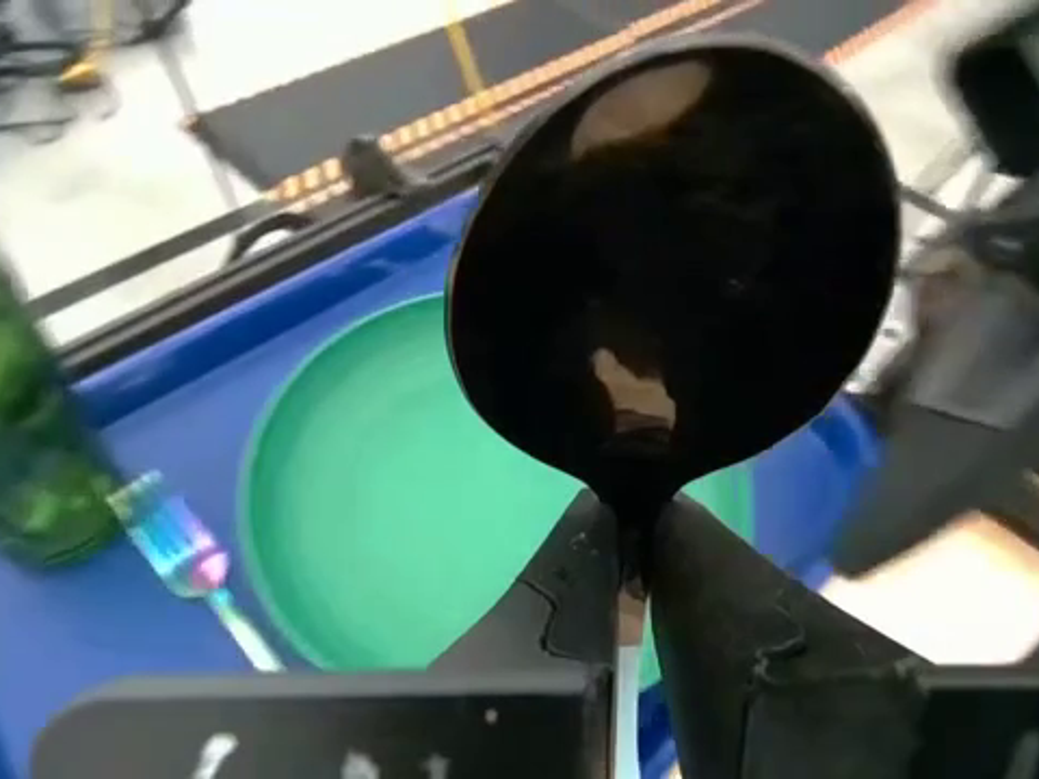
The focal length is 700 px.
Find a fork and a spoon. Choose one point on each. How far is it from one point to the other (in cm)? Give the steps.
Fork: pixel (172, 539), depth ≈ 35.2 cm
Spoon: pixel (674, 271), depth ≈ 9.4 cm
Gap in the image plane ≈ 23.3 cm
Depth gap = 35.2 - 9.4 = 25.8 cm
Distance = √(gap in the image plane² + depth gap²) = √(23.3² + 25.8²) = 34.8 cm
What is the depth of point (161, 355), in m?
0.403
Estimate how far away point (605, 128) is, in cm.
8.4
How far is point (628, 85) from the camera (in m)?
0.080
